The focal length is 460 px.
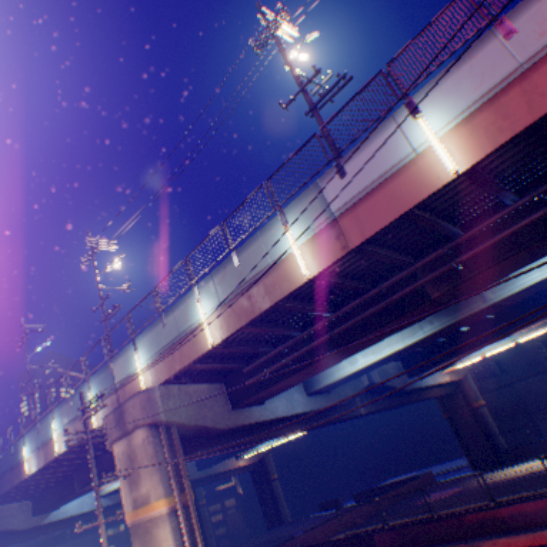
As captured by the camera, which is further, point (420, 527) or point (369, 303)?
point (420, 527)

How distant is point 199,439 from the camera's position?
20646 mm

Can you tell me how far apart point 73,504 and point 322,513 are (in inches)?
962

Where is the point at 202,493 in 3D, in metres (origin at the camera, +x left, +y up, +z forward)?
(10.23, -30.56, 63.98)

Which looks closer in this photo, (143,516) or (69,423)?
(143,516)

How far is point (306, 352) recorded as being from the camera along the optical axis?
1838 centimetres

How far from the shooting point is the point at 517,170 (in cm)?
1270

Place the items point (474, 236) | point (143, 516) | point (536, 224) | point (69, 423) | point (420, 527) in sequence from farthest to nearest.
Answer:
point (69, 423), point (420, 527), point (143, 516), point (474, 236), point (536, 224)

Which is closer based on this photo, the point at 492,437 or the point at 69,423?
the point at 69,423

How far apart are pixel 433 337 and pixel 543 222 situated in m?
9.75

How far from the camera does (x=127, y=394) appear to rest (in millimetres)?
20750

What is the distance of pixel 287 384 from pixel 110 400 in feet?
28.6

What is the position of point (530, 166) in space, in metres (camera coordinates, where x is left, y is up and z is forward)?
(-6.78, 2.89, 12.83)

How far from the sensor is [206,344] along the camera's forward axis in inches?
677

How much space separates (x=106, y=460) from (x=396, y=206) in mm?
25112

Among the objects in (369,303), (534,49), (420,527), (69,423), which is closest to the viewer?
(534,49)

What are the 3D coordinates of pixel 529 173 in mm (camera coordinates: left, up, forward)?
(-6789, 2712, 12915)

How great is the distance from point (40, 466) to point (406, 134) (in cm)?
2763

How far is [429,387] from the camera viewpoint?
37.1 meters

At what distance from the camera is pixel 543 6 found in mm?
10319

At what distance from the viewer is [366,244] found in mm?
13888

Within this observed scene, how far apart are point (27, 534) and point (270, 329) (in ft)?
109

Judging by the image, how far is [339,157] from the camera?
47.1 feet
